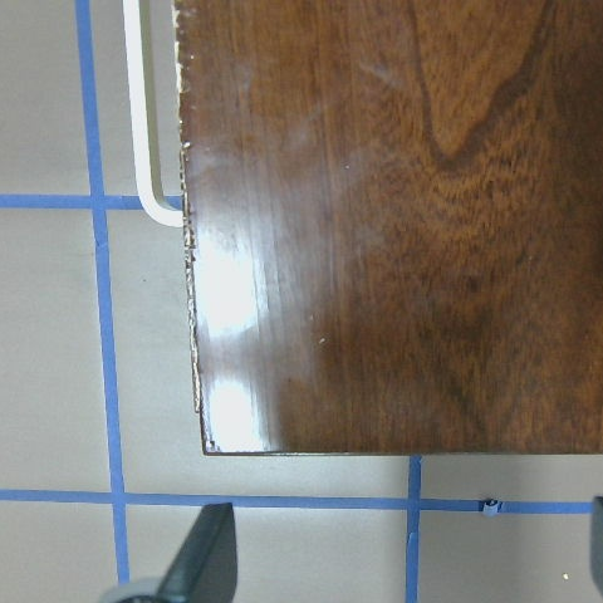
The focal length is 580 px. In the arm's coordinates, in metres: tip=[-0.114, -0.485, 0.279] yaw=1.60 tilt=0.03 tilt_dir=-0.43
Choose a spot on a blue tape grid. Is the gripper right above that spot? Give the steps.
Blue tape grid: pixel (97, 201)
Where the gripper would land: (398, 419)
Offset right in the picture ≈ -0.213 m
Offset up in the picture ≈ 0.098 m
Picture right, in the arm's axes = (cos(yaw), sin(yaw)) = (cos(1.60), sin(1.60)) = (-0.029, 1.000)
Picture up, in the arm's axes = (-sin(yaw), cos(yaw)) = (-1.000, -0.029)
Move = offset right · picture right + offset up · picture up = -0.213 · (-0.029, 1.000) + 0.098 · (-1.000, -0.029) = (-0.092, -0.216) m
Goal = tip + move = (-0.114, -0.485) + (-0.092, -0.216) = (-0.206, -0.701) m
Distance to move = √((-0.092)² + (-0.216)²) = 0.235 m
Lined up (within 0.02 m)? 0.235 ≥ 0.02, so no
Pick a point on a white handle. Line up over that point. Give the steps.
White handle: pixel (157, 207)
Where the gripper would land: (398, 419)
Offset right in the picture ≈ -0.109 m
Offset up in the picture ≈ 0.088 m
Picture right, in the arm's axes = (cos(yaw), sin(yaw)) = (cos(1.60), sin(1.60)) = (-0.029, 1.000)
Picture up, in the arm's axes = (-sin(yaw), cos(yaw)) = (-1.000, -0.029)
Move = offset right · picture right + offset up · picture up = -0.109 · (-0.029, 1.000) + 0.088 · (-1.000, -0.029) = (-0.085, -0.112) m
Goal = tip + move = (-0.114, -0.485) + (-0.085, -0.112) = (-0.199, -0.597) m
Distance to move = √((-0.085)² + (-0.112)²) = 0.141 m
Lined up to begin with (within 0.02 m)? 0.141 ≥ 0.02, so no
